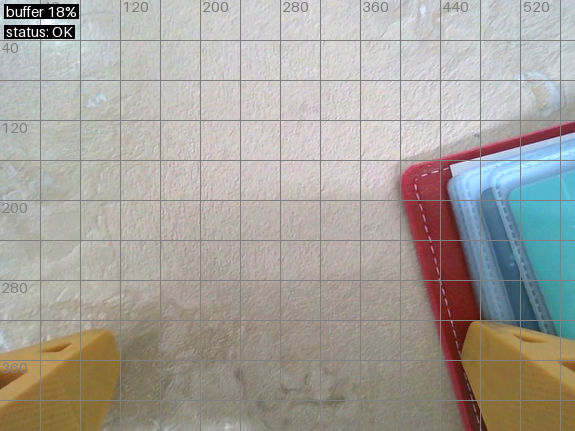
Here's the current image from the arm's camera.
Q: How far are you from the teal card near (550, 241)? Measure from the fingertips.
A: 7.0 cm, roughly.
